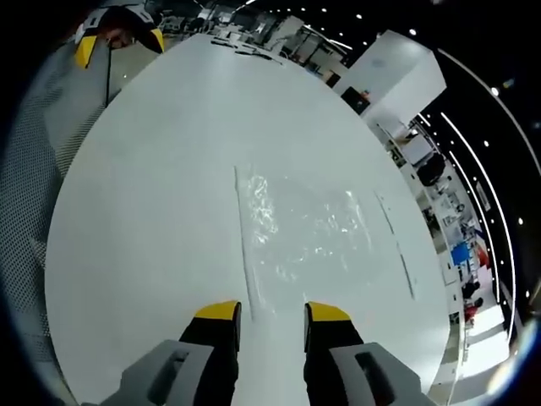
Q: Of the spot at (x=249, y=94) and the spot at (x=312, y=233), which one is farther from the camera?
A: the spot at (x=249, y=94)
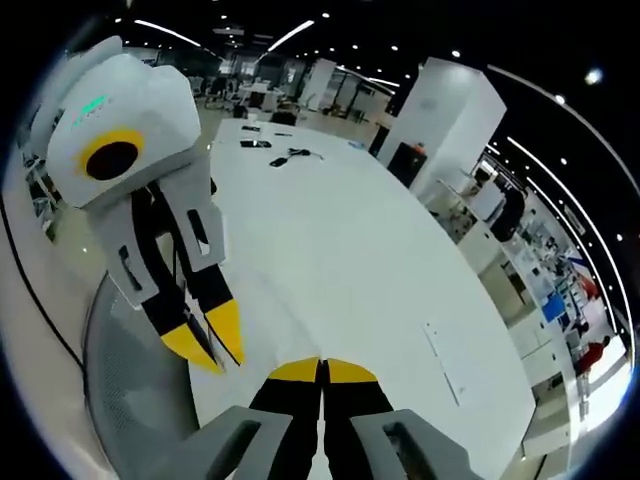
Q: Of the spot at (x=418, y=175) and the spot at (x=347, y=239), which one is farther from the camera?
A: the spot at (x=418, y=175)
